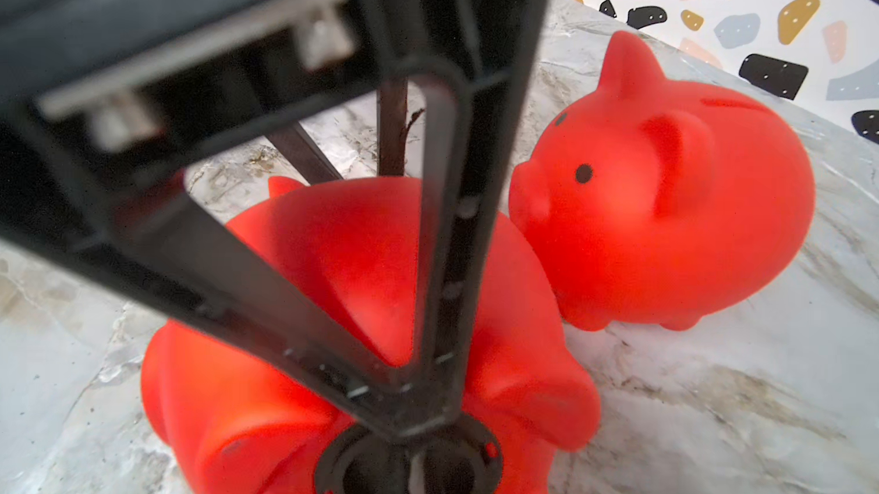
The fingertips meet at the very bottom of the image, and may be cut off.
Is the red piggy bank @ [664, 183] leftward or rightward of the gripper?
Answer: right
Homework: in the wrist camera image, how far above or below the gripper axis is the red piggy bank @ [664, 183]?
Answer: 0.046 m up
find the forward offset of the red piggy bank @ [664, 183] from the fingertips along the gripper's pointing direction
Answer: 0.066 m
